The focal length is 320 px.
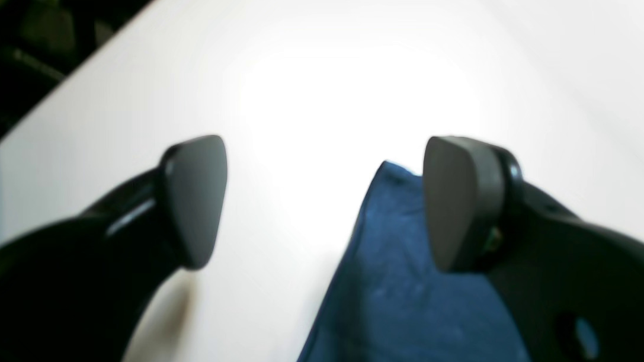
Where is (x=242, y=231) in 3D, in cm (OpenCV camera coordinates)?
(-4.9, 3.1, 19.9)

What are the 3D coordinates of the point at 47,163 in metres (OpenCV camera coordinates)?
(-0.181, -0.012, 0.214)

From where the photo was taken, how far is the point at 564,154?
0.228 metres

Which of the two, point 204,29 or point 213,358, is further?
point 204,29

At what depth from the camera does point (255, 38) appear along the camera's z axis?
0.866ft

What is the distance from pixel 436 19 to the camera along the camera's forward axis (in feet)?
0.918

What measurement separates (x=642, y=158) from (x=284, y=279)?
0.270 m

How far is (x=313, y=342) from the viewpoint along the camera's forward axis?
0.176 m

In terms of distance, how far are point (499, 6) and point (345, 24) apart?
14.7cm

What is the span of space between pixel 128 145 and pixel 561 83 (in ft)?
1.094

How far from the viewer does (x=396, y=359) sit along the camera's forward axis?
6.88 inches

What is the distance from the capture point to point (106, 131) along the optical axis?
22.5 centimetres

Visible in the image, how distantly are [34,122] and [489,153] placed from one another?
286 mm

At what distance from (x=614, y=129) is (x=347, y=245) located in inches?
8.90

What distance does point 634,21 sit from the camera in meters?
0.288

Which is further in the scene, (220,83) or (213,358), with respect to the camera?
(220,83)

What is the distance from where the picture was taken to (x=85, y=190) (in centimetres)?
20.7

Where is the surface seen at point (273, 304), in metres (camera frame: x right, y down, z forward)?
(-0.027, 0.069, 0.183)

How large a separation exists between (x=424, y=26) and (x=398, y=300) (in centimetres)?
22.7

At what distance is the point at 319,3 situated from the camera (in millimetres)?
282
